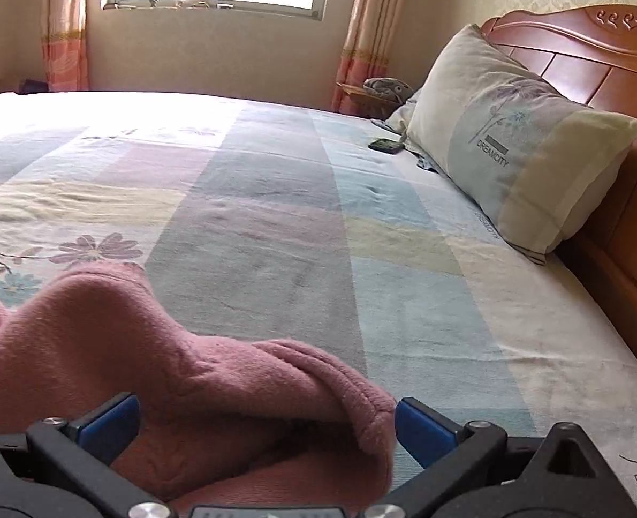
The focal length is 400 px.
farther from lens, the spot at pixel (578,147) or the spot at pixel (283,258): the spot at pixel (578,147)
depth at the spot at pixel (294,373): 16.6 centimeters
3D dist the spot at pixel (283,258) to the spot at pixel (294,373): 31.6 centimeters
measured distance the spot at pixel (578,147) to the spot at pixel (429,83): 52.2 centimeters
